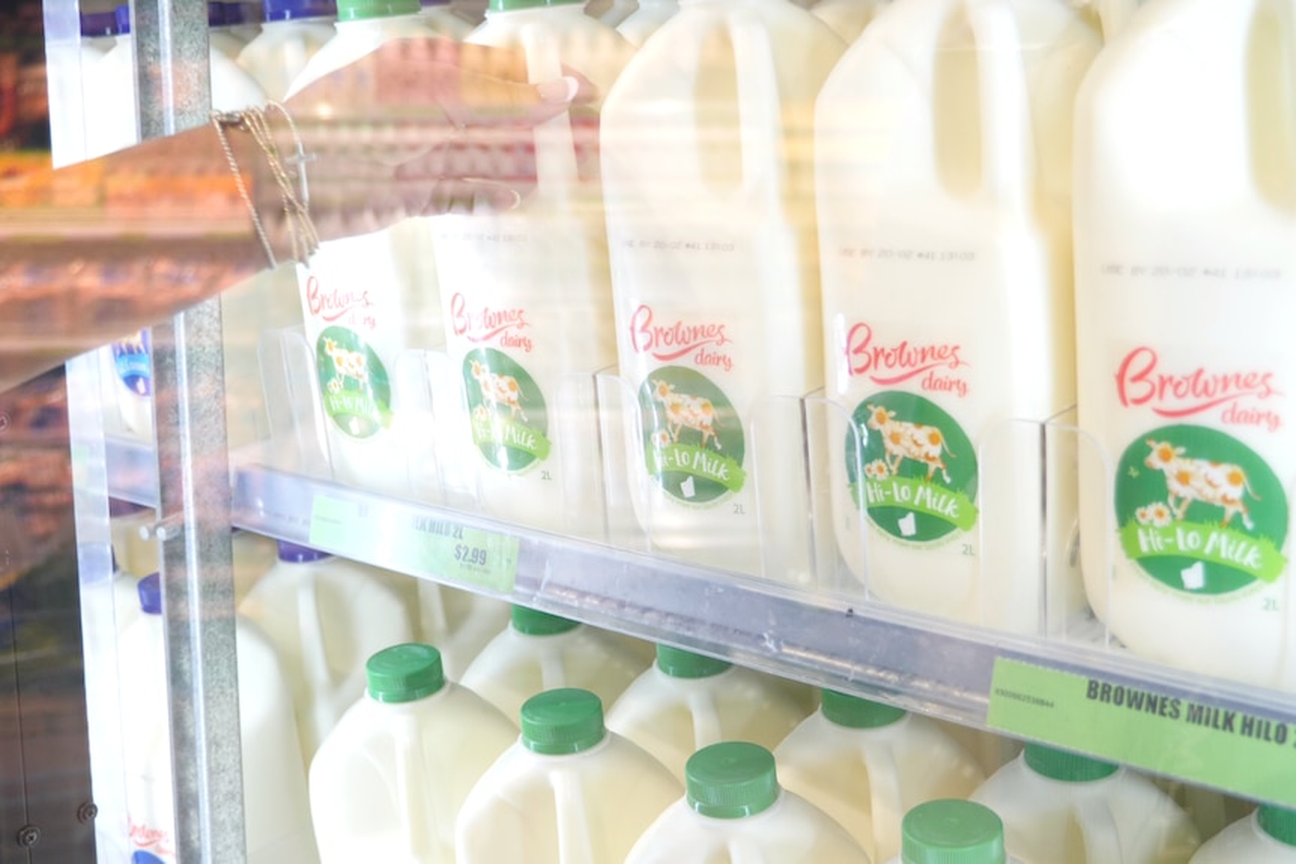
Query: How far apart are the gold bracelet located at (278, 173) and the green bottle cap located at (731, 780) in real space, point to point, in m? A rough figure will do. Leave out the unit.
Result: 0.35
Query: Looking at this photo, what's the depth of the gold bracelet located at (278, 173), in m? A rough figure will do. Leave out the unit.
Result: 0.99
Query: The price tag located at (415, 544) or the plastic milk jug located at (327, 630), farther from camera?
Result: plastic milk jug
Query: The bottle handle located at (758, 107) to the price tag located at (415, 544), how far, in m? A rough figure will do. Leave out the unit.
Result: 0.27
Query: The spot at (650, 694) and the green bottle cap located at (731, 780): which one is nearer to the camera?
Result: green bottle cap located at (731, 780)
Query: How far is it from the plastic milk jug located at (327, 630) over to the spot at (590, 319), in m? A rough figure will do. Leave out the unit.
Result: 0.34
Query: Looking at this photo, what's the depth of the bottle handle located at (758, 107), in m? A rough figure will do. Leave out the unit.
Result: 0.91
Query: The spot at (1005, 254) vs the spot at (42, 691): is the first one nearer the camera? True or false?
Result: true
